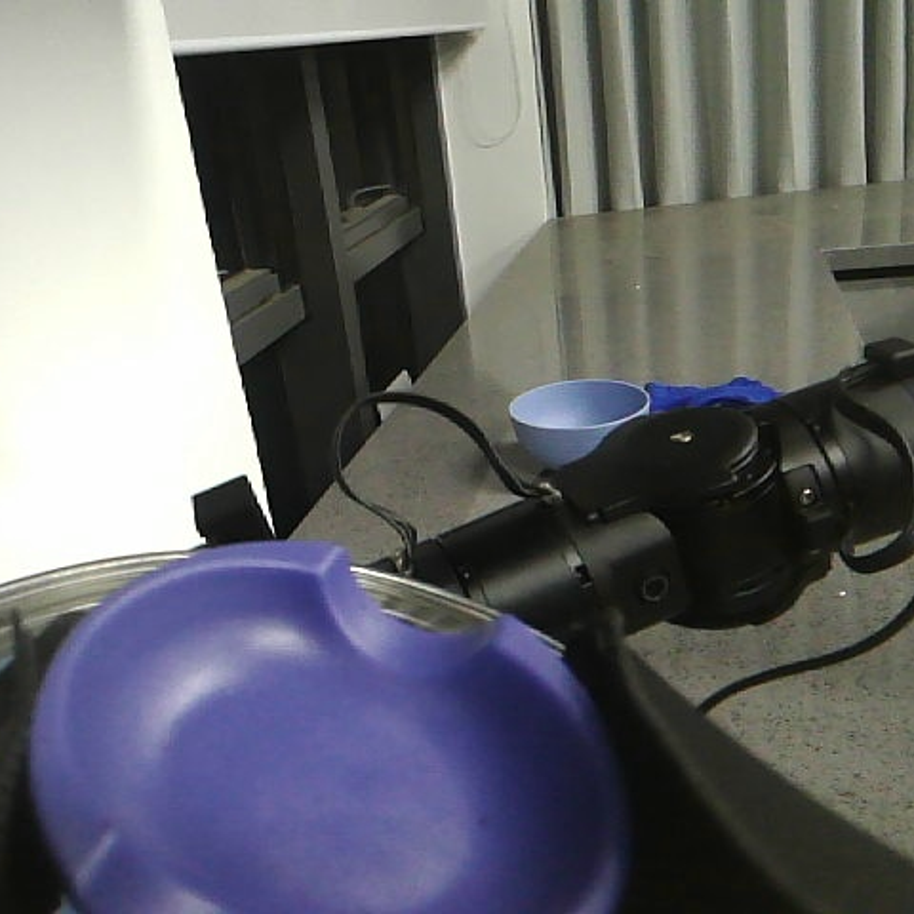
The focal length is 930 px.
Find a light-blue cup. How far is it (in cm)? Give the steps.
Pixel: (591, 404)
Endpoints: (518, 439), (641, 387)
Span in pixels = √((641 - 518)² + (439 - 387)²) = 134 px
Actual span ≈ 14.8 cm
Depth = focal length × actual span / span in pixels = 930 × 14.8 / 134 = 102.7 cm
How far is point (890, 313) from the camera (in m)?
1.67
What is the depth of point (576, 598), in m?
0.34
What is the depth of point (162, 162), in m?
0.78
